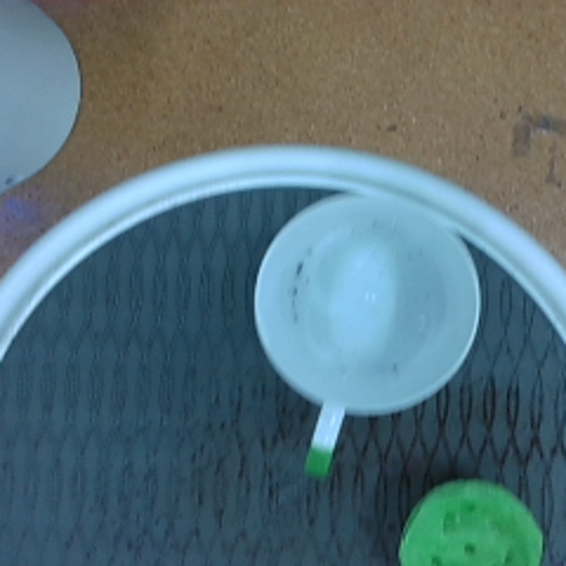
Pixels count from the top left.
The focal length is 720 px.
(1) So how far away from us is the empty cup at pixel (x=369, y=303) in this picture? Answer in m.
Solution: Estimated at 0.301 m.
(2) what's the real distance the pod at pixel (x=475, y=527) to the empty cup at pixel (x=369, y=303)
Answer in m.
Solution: Close to 0.096 m.
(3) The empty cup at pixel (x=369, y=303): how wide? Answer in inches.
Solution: Probably around 2.8 in.
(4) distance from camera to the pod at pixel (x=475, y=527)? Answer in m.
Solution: 0.274 m from the camera.
